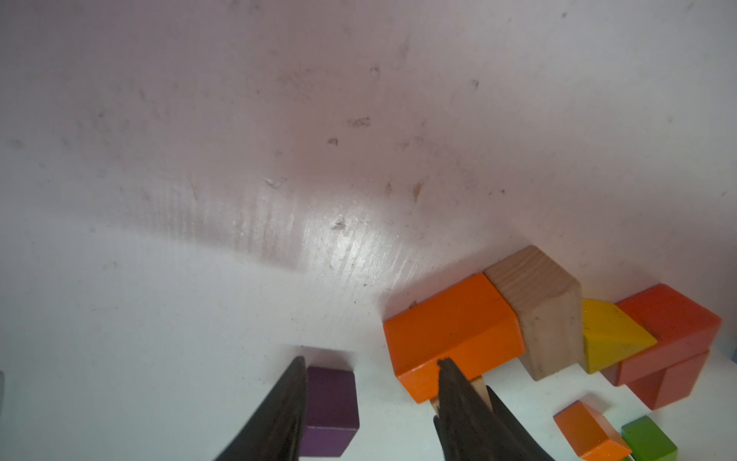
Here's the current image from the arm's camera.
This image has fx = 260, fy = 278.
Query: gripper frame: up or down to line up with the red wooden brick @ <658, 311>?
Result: down
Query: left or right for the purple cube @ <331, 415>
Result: left
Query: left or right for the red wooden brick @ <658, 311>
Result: right
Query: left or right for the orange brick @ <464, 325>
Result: right
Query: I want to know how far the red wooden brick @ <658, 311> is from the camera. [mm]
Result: 155
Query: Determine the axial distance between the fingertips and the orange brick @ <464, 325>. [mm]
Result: 24
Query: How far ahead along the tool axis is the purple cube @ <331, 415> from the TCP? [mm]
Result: 14
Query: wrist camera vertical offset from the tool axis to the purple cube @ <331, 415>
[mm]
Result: 51 down
